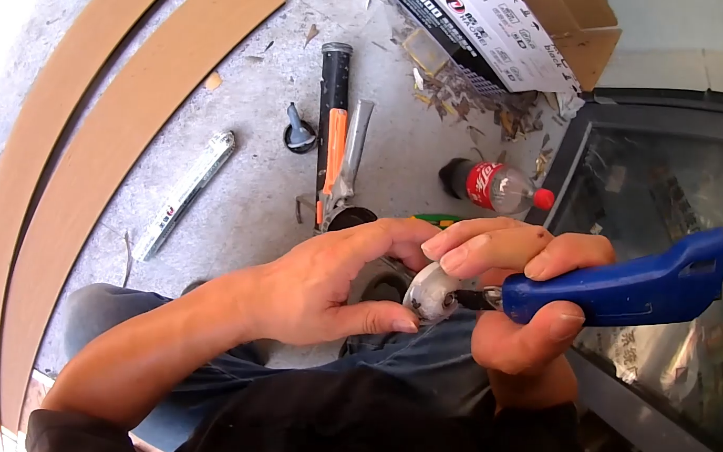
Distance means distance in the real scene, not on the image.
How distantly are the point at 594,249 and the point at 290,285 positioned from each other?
0.601 feet

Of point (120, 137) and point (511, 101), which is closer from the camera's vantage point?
point (120, 137)

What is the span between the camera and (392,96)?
0.645m

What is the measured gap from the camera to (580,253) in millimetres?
124

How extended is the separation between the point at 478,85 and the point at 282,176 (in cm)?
49.5

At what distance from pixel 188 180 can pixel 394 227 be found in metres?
0.464

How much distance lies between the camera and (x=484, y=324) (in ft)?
0.613

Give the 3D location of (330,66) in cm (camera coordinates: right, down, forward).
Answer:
(-5.4, -29.2, 54.4)

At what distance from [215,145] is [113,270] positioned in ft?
1.199

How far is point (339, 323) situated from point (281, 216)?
451mm

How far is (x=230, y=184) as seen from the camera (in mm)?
589

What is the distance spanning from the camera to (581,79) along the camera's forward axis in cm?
43.2

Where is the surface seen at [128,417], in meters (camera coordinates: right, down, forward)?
(-0.207, 0.180, 0.199)

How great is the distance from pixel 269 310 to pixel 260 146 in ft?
1.466

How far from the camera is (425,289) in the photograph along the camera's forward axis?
208 mm

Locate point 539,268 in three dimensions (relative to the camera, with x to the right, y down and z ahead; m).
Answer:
(0.083, 0.021, 0.135)

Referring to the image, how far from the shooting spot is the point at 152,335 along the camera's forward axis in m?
0.201

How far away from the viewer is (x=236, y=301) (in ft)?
0.715

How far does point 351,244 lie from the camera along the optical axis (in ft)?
0.711
